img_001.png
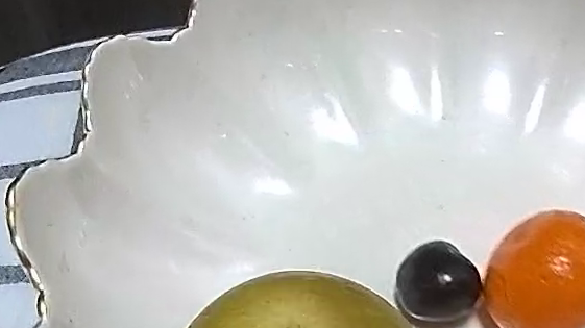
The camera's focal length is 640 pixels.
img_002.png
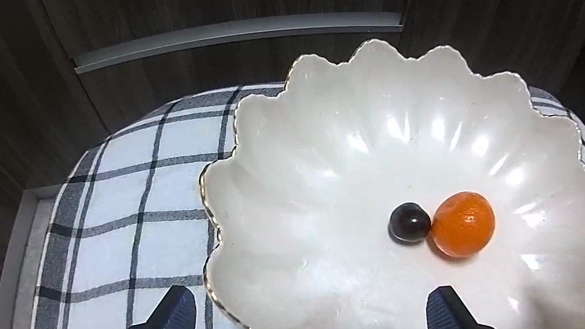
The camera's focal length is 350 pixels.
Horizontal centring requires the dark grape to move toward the left.
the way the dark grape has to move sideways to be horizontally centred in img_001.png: left.
